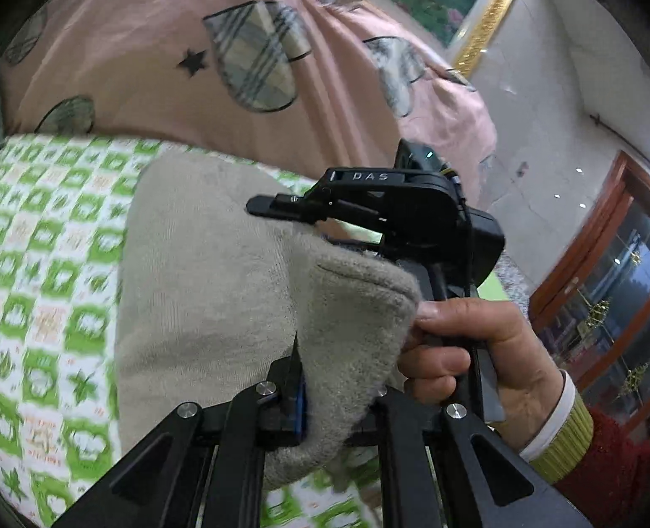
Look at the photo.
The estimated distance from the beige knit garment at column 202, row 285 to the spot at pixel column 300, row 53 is 37.3 centimetres.
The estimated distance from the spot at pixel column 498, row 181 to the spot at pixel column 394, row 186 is 132.7 centimetres.
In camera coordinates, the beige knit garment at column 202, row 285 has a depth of 15.2 centimetres.
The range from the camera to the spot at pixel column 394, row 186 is 14.0 centimetres.
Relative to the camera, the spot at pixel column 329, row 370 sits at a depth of 7.5 centimetres.
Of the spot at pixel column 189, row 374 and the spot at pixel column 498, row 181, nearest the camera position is the spot at pixel column 189, row 374.
